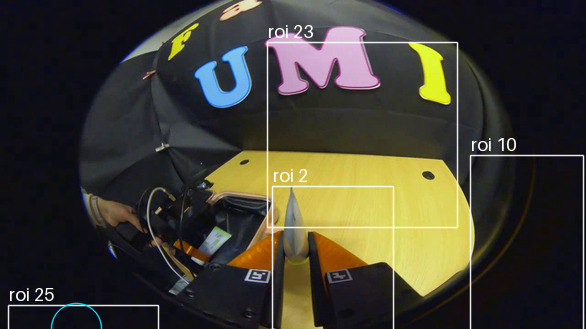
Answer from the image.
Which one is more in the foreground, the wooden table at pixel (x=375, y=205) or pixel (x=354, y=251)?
pixel (x=354, y=251)

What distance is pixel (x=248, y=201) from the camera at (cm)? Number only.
40.0

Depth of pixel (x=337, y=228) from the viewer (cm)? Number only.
33.6

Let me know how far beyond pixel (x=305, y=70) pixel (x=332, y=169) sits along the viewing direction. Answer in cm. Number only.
15.8

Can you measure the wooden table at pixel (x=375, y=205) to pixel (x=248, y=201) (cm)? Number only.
36.6

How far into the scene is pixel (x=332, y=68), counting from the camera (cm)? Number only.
37.5

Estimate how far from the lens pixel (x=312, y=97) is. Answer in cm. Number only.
48.5

